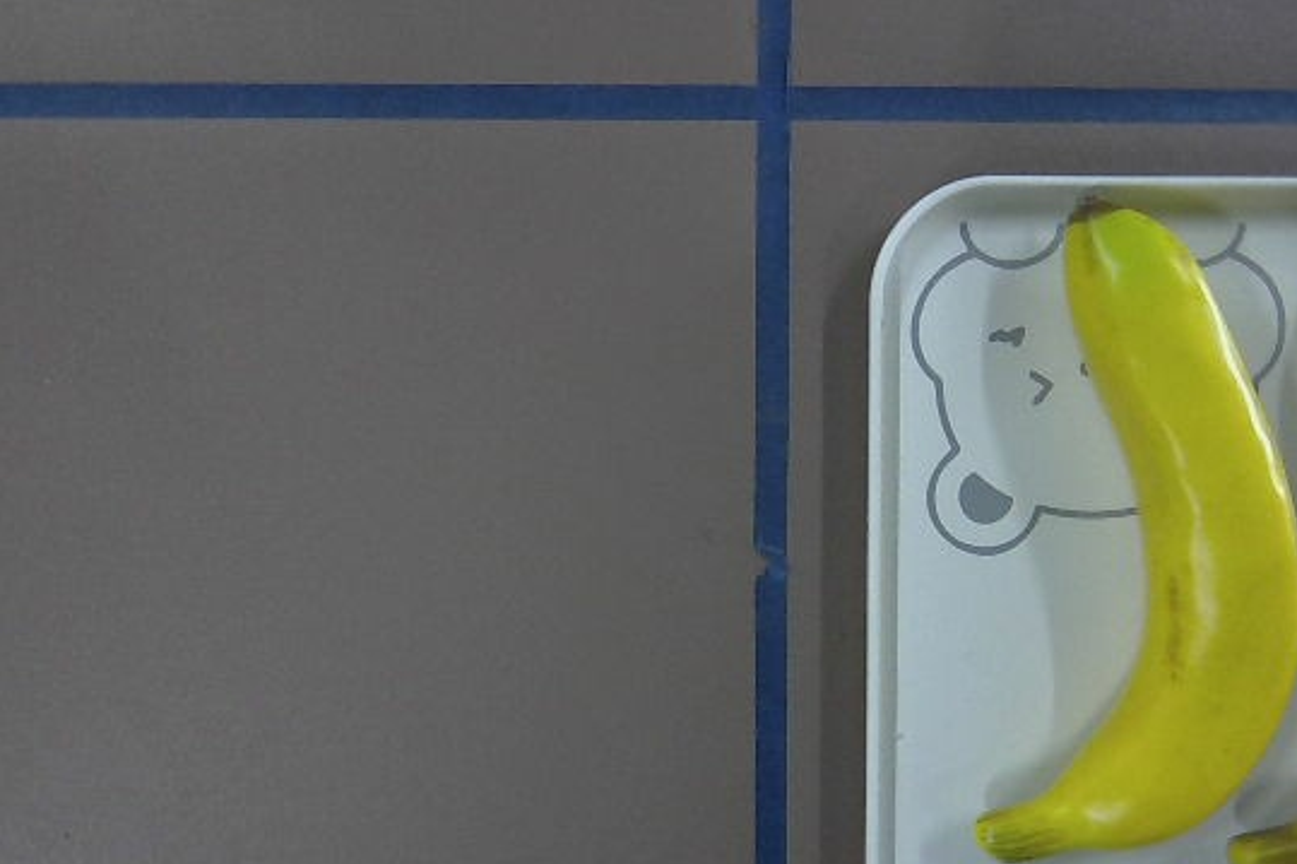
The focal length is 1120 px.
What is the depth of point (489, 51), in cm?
32.4
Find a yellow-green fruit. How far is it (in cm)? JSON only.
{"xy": [1192, 725], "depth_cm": 31.8}
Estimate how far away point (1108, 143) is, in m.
0.332
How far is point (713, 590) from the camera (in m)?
0.339
